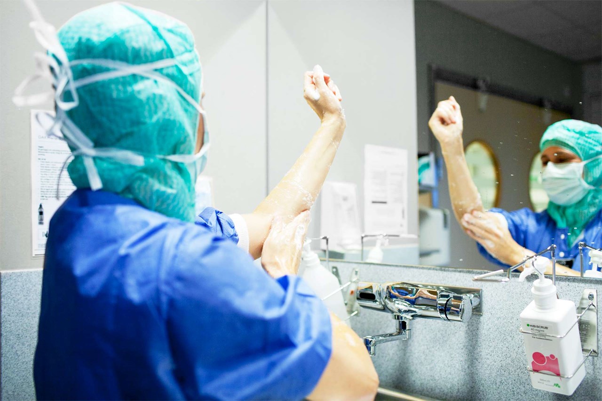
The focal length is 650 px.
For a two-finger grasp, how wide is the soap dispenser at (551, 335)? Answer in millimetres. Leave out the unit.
87
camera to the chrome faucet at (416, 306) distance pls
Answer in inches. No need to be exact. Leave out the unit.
48
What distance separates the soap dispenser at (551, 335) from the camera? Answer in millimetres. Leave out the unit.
1032
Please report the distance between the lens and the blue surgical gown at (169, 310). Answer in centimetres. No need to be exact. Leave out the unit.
81
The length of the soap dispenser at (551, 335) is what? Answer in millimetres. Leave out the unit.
222
